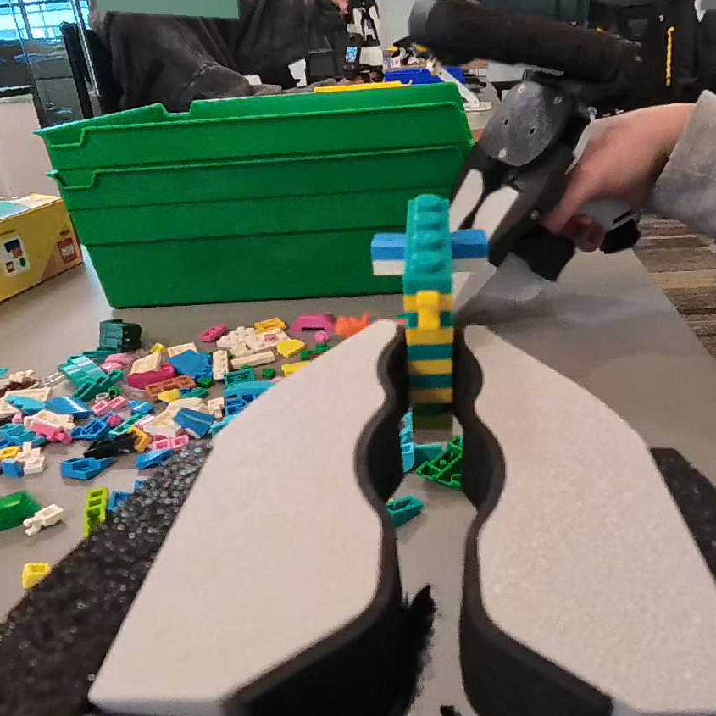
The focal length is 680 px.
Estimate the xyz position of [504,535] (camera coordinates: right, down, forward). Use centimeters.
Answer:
(1.8, 2.1, 7.9)

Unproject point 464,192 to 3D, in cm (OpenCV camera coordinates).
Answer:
(7.0, -10.0, 42.1)

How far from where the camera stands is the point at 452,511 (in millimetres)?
262

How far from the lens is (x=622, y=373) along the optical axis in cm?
35.1

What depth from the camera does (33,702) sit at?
6.5 cm

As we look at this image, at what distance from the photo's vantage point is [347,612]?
71mm

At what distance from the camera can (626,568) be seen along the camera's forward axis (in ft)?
0.240

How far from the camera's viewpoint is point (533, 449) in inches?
3.62

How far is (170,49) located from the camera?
1.976 m

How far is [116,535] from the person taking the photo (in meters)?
0.083

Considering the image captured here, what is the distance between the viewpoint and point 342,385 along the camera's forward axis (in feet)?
0.354

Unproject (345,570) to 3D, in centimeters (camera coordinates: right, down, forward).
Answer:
(-0.1, 2.4, 7.6)
